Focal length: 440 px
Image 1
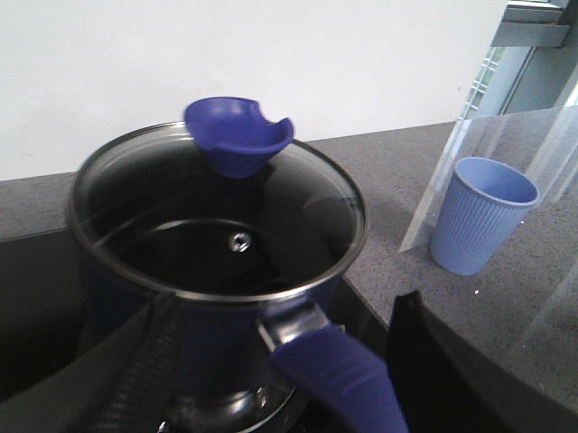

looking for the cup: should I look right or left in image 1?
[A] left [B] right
[B]

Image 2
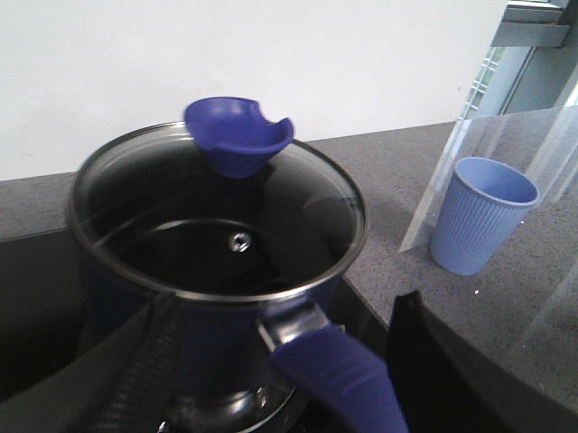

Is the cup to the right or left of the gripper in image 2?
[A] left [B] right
[B]

